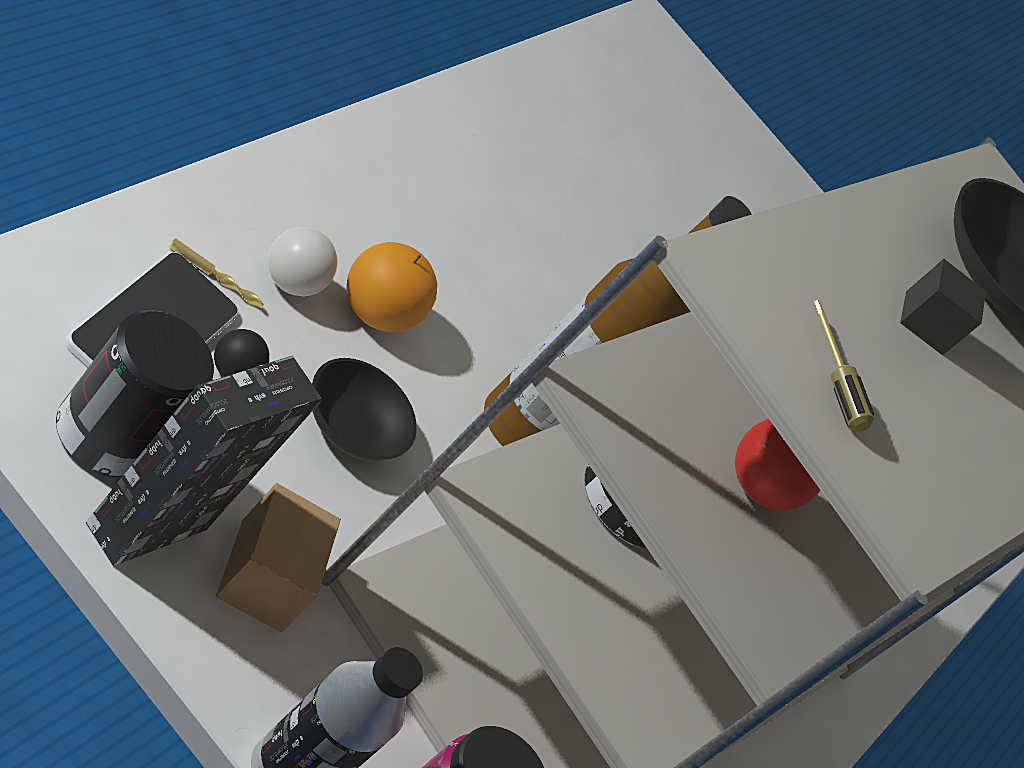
> How far away from the viewer does the screwdriver located at (847, 384) sit in metres? Leave out the unit.
1.24
> How far away from the viewer does the can located at (132, 390) sit in metres? Leave out the unit.
1.38
> How far away from the viewer does the bottle located at (344, 715) sit in metres? Leave out the unit.
1.30
> How far away from the viewer does the drill bit located at (210, 270) sit in metres? Leave out the unit.
1.62
> is the can located at (132, 390) thinner than 0.048 meters across
True or false?
False
